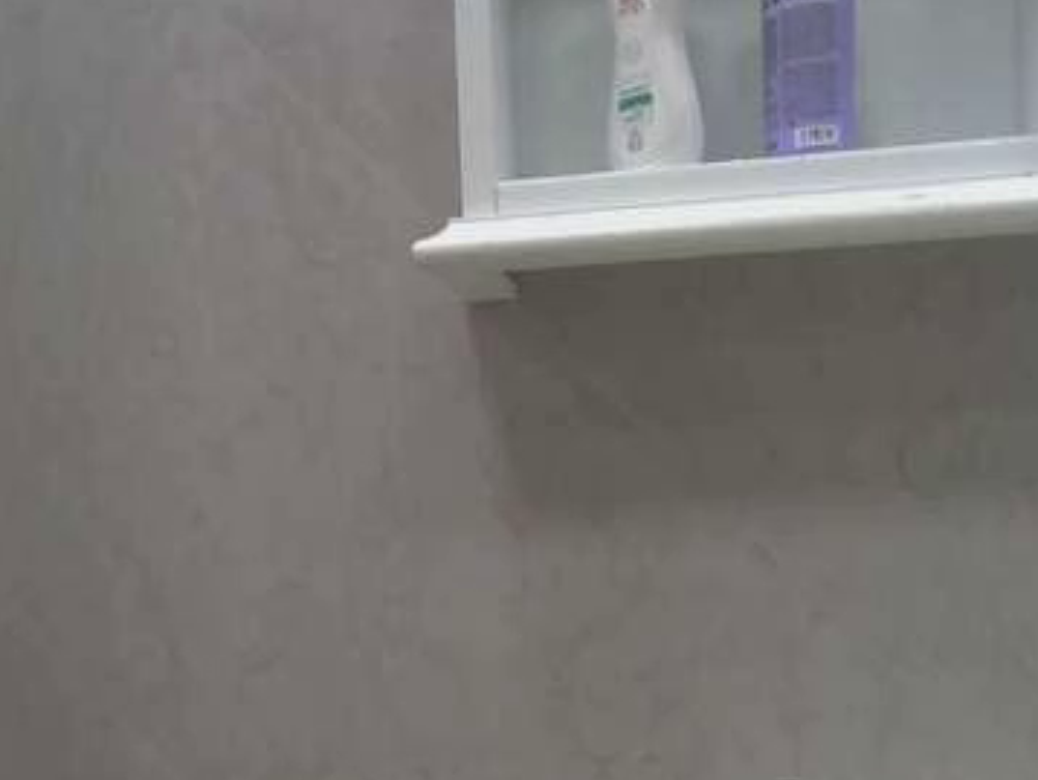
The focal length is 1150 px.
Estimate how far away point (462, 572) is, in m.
0.684
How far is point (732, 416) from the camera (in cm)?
64.3
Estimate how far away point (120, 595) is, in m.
0.731
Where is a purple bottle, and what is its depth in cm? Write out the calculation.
Location: (810, 13)
Edges: (763, 35), (853, 33)
Apparent size = sqrt((853 - 763)**2 + (35 - 33)**2) = 90 px
Actual size ~ 4.2 cm
Depth = focal length * actual size / apparent size = 1150 * 4.2 / 90 = 53.7 cm
